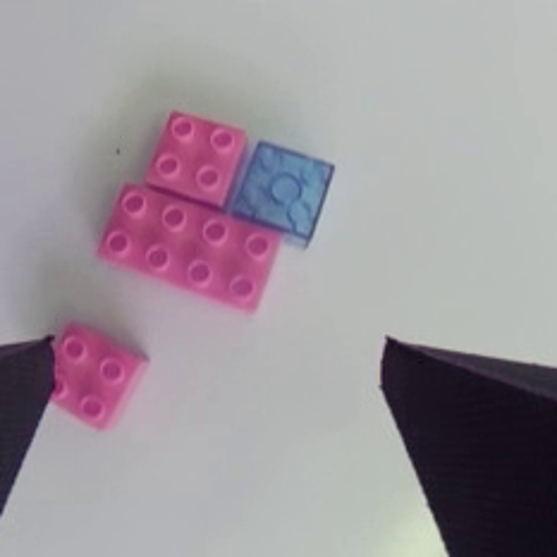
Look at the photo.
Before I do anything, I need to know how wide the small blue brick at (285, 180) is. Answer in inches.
It measures about 1.2 in.
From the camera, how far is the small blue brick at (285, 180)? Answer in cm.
The small blue brick at (285, 180) sits about 20.3 cm away.
